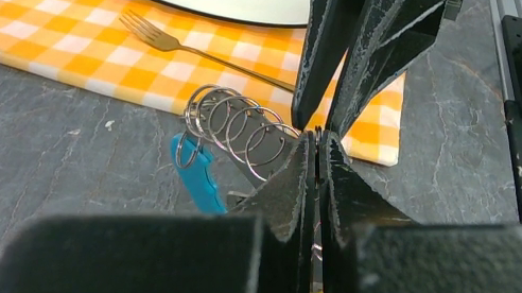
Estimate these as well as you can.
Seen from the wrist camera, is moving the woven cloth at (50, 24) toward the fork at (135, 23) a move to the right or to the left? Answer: Right.
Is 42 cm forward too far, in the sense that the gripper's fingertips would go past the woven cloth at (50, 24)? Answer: Yes.
